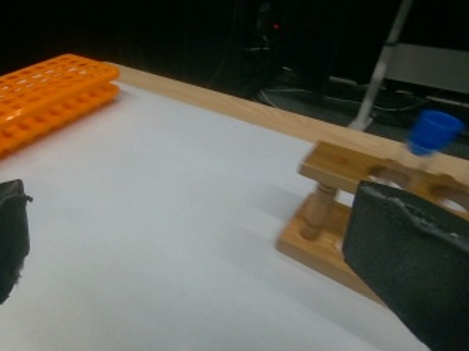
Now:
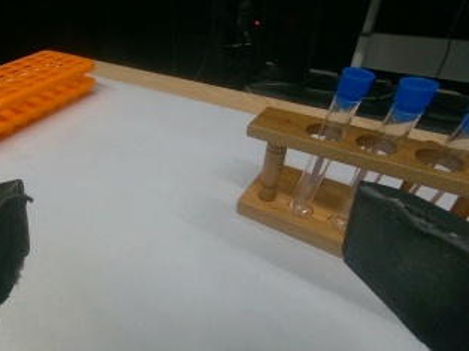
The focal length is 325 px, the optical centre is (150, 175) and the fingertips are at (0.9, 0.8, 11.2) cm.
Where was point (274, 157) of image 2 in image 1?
[323, 196]
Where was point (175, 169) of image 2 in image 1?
[205, 193]
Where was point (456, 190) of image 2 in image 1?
out of view
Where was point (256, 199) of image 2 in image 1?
[298, 237]
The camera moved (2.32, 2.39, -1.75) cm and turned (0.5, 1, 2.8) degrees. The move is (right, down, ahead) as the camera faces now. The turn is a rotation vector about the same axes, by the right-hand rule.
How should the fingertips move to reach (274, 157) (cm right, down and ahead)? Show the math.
Same point in image 1: (323, 196)
Lens distortion: small
Corrected for the turn = (323, 196) rotated by (-0.5, -1, -2.8) degrees = (317, 190)
Parallax in x = 317 − 274 = 43 px
Pixels from centre = 317 − 150 = 167 px
Depth = (focal length × move right − pixels from centre × move ahead) / parallax = (325 × 2.32 − 167 × (-1.75)) / 43 = (754 − (-292.25)) / 43 = 1046.25 / 43 = 24.3 cm
Right of the camera = (x − centre x) × depth / focal length = (274 − 150) × 24.3 / 325 = 9.3 cm
Down from the camera = (y − centre y) × depth / focal length = (157 − 175) × 24.3 / 325 = -1.3 cm
Offset = (right, down, depth) − fingertips = (9.3, -1.3, 24.3) − (0.9, 0.8, 11.2) = (8.4, -2.1, 13.1) cm
Between the fingers? no
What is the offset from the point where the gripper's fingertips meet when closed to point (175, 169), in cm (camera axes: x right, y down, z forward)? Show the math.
Same point in image 1: (205, 193)
Lens distortion: small
Corrected for the turn = (205, 193) rotated by (-0.5, -1, -2.8) degrees = (200, 193)
Parallax in x = 200 − 175 = 25 px
Pixels from centre = 200 − 150 = 50 px
Depth = (focal length × move right − pixels from centre × move ahead) / parallax = (325 × 2.32 − 50 × (-1.75)) / 25 = (754 − (-87.5)) / 25 = 841.5 / 25 = 33.7 cm
Right of the camera = (x − centre x) × depth / focal length = (175 − 150) × 33.7 / 325 = 2.6 cm
Down from the camera = (y − centre y) × depth / focal length = (169 − 175) × 33.7 / 325 = -0.6 cm
Offset = (right, down, depth) − fingertips = (2.6, -0.6, 33.7) − (0.9, 0.8, 11.2) = (1.7, -1.4, 22.5) cm
Between the fingers? no
